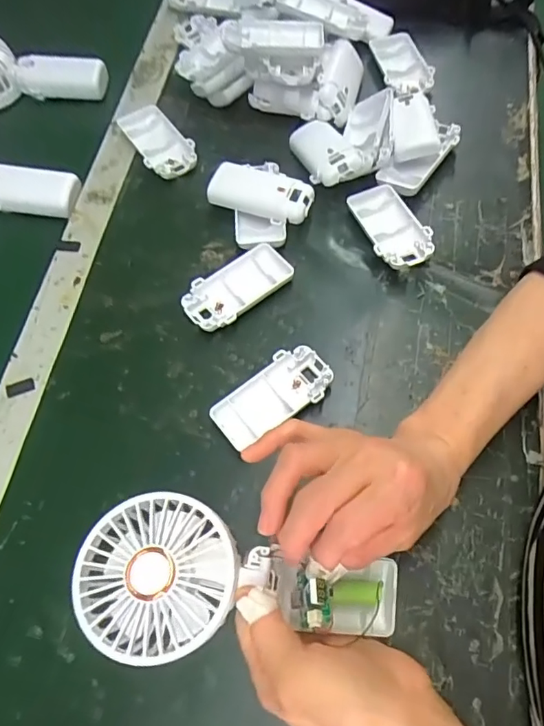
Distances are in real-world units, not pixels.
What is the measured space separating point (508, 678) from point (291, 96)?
1.777ft

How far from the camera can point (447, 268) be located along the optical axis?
43.0 centimetres

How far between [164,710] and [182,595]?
103 mm

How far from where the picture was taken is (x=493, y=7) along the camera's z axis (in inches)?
22.89

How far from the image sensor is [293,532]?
244 mm

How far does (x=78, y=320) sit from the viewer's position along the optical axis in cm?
45.9

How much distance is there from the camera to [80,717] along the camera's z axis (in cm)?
30.7

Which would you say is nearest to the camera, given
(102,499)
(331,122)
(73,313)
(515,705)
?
(515,705)

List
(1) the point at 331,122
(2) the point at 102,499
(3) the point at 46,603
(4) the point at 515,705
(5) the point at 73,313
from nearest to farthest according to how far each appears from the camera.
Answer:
(4) the point at 515,705
(3) the point at 46,603
(2) the point at 102,499
(5) the point at 73,313
(1) the point at 331,122

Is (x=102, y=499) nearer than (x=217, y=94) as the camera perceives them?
Yes

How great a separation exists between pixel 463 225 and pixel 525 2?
12.32 inches

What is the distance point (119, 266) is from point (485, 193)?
34.8 centimetres

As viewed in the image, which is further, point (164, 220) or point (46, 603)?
point (164, 220)

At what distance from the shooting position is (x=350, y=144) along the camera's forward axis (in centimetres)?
48.9

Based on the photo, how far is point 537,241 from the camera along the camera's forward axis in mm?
442

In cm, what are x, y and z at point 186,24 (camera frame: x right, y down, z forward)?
(-10.0, -40.8, 65.4)

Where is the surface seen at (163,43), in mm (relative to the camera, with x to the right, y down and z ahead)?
(-128, -381, 648)

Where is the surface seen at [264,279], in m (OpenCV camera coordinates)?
(-0.005, -0.071, 0.440)

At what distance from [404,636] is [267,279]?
0.976 feet

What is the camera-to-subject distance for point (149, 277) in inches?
18.78

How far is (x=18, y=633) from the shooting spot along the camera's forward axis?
0.337 meters

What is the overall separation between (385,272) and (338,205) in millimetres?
81

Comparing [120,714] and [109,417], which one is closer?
[120,714]
